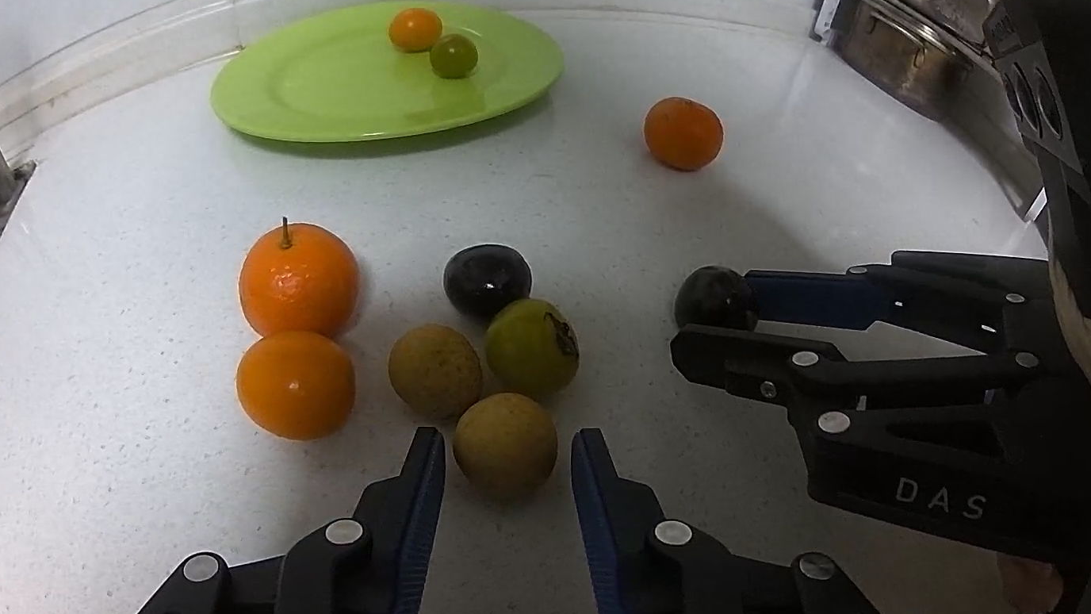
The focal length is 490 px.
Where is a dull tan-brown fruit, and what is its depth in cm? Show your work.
Pixel: (506, 444)
Edge pixels: (469, 407), (544, 482)
Span in the image = sqrt((544 - 469)^2 + (482 - 407)^2) = 106 px
True span: about 2.7 cm
Depth = focal length * true span / span in the image = 490 * 2.7 / 106 = 12.5 cm
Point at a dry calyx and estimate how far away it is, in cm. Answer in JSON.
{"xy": [562, 331], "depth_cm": 13.4}
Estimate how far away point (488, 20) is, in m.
0.307
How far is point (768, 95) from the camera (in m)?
0.325
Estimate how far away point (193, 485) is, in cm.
11.8
